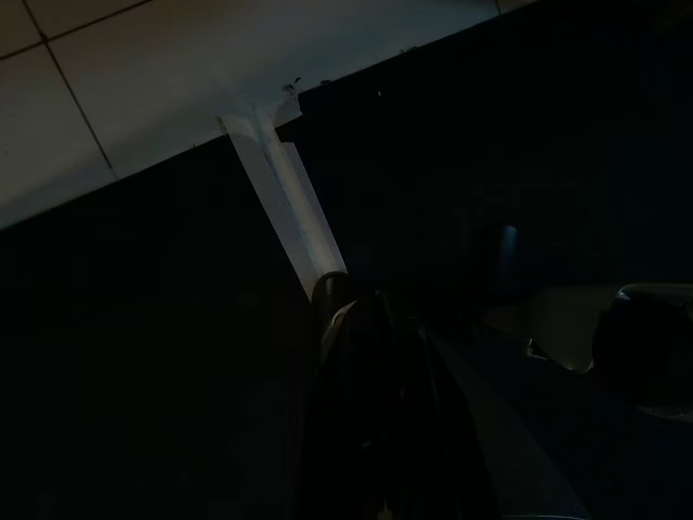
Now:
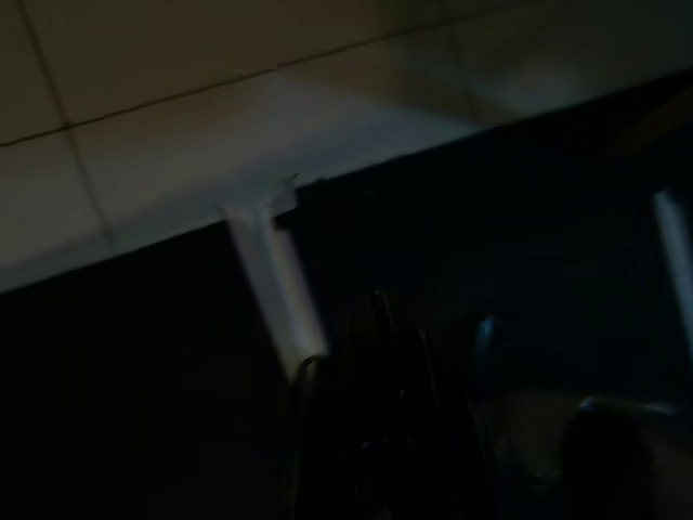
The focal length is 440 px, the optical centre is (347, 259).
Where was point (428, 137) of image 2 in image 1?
[442, 24]
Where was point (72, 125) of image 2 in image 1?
[49, 38]
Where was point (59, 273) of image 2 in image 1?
[62, 202]
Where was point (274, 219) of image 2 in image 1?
[277, 130]
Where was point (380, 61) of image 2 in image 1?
out of view
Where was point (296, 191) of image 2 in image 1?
[299, 97]
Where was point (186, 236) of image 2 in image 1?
[188, 155]
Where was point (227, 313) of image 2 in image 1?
[239, 234]
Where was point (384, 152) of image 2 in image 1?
[394, 46]
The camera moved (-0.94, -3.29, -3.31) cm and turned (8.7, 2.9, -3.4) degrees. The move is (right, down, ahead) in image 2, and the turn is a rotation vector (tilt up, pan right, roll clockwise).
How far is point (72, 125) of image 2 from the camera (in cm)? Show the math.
Same point in image 1: (49, 38)
Lens distortion: small
Without the rotation = (49, 38) rotated by (-8.7, -2.9, 3.4) degrees = (48, 93)
Parallax in y = 93 − 125 = -32 px
Pixels from centre = 93 − 259 = -166 px
Depth = (focal length × move down − pixels from centre × move ahead) ÷ parallax = (440 × (-3.29) − (-166) × (-3.31)) ÷ (-32) = (-1447.6 − 549.46) ÷ (-32) = -1997.06 ÷ (-32) = 62.4 cm
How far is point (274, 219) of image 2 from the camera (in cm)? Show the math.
Same point in image 1: (277, 130)
Lens distortion: small
Without the rotation = (277, 130) rotated by (-8.7, -2.9, 3.4) degrees = (262, 195)
Parallax in y = 195 − 219 = -24 px
Pixels from centre = 195 − 259 = -64 px
Depth = (focal length × move down − pixels from centre × move ahead) ÷ parallax = (440 × (-3.29) − (-64) × (-3.31)) ÷ (-24) = (-1447.6 − 211.84) ÷ (-24) = -1659.44 ÷ (-24) = 69.1 cm
